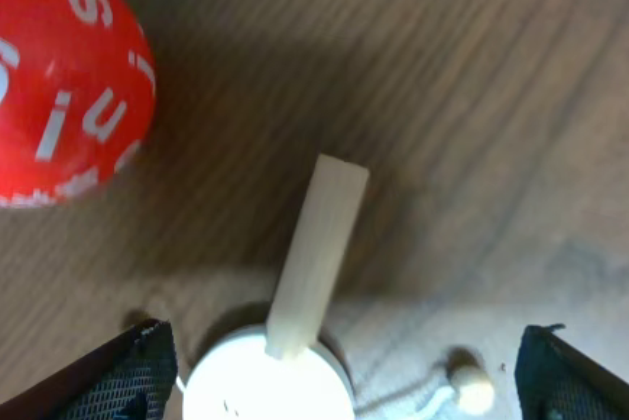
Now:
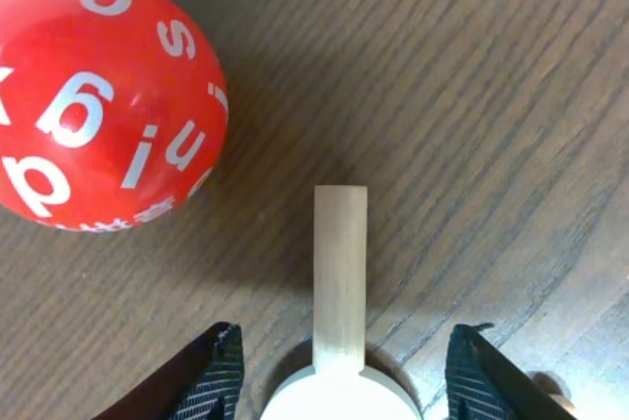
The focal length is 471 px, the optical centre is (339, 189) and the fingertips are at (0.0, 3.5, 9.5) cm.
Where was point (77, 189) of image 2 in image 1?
out of view
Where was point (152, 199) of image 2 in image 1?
[73, 170]
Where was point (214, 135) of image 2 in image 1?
[138, 106]
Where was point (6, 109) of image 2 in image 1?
out of view
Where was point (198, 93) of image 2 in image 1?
[117, 61]
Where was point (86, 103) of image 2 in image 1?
out of view
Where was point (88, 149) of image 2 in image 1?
out of view
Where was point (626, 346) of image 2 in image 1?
[557, 305]
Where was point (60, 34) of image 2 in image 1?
out of view
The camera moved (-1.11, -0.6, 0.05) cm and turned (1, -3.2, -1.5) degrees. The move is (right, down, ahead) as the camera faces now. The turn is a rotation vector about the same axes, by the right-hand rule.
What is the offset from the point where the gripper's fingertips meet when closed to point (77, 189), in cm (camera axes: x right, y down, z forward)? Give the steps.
Match in image 1: out of view, so can't triangulate
Estimated depth ≈ 9.8 cm
Right of the camera = (x - centre x) × depth / focal length = (77 - 339) × 9.8 / 471 = -5.5 cm
Down from the camera = (y - centre y) × depth / focal length = (189 - 189) × 9.8 / 471 = 0.0 cm
Offset = (right, down, depth) - fingertips = (-5.5, 0.0, 9.8) - (0.0, 3.5, 9.5) = (-5.5, -3.5, 0.3) cm
Between the fingers? no
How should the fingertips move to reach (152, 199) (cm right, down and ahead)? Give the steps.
Match in image 1: (73, 170)
Lens distortion: small
Corrected for the turn = (73, 170) rotated by (-1, 3.2, 1.5) degrees = (107, 172)
Parallax in x = 107 - 152 = -45 px
Pixels from centre = 107 - 339 = -232 px
Depth = (focal length × move right - pixels from centre × move ahead) / parallax = (471 × (-1.11) - (-232) × 0.05) / (-45) = (-522.81 - (-11.6)) / (-45) = -511.21 / (-45) = 11.4 cm
Right of the camera = (x - centre x) × depth / focal length = (152 - 339) × 11.4 / 471 = -4.5 cm
Down from the camera = (y - centre y) × depth / focal length = (199 - 189) × 11.4 / 471 = 0.2 cm
Offset = (right, down, depth) - fingertips = (-4.5, 0.2, 11.4) - (0.0, 3.5, 9.5) = (-4.5, -3.3, 1.9) cm
Between the fingers? no
